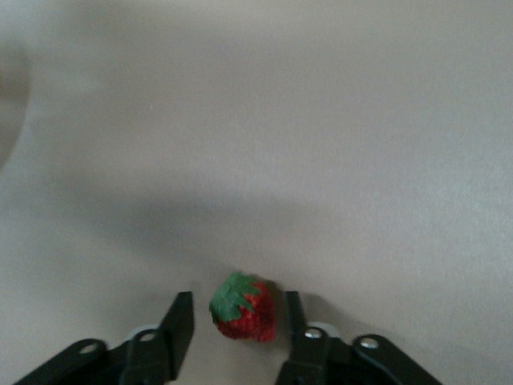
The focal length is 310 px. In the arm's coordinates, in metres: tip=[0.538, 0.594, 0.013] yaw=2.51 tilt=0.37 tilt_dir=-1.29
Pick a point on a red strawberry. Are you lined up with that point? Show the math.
Red strawberry: pixel (244, 308)
Where the gripper would land: (238, 306)
Error right in the image ~ 0.009 m
Error up in the image ~ 0.003 m
Image right, in the arm's axes = (cos(yaw), sin(yaw)) = (cos(2.51), sin(2.51)) = (-0.807, 0.590)
Image up, in the arm's axes = (-sin(yaw), cos(yaw)) = (-0.590, -0.807)
Move = error right * image right + error up * image up = 0.009 * (-0.807, 0.590) + 0.003 * (-0.590, -0.807) = (-0.009, 0.003) m
New position = tip + move = (0.538, 0.594) + (-0.009, 0.003) = (0.529, 0.597) m
Distance to move = sqrt((-0.009)**2 + 0.003**2) = 0.009 m
Lined up (within 0.02 m)? 0.009 < 0.02, so yes
